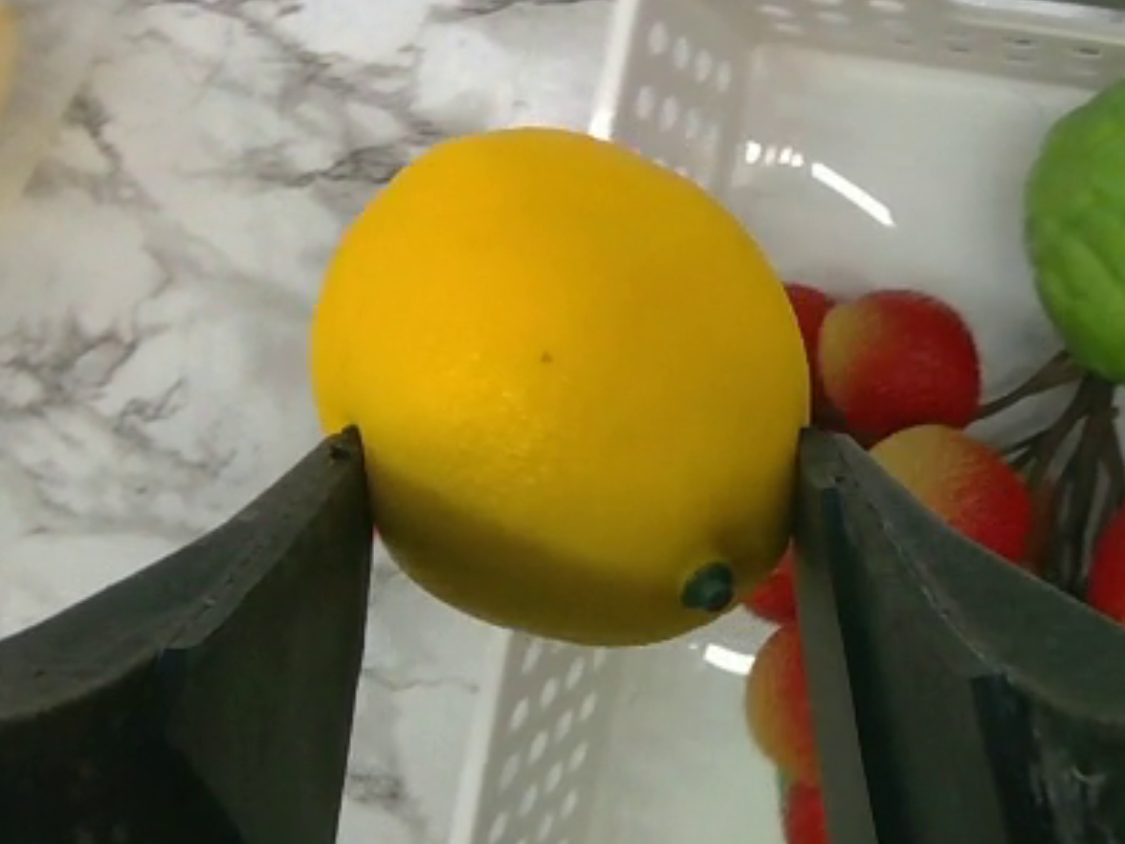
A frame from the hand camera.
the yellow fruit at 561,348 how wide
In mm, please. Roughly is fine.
64mm
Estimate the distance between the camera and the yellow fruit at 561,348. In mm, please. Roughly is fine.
129mm
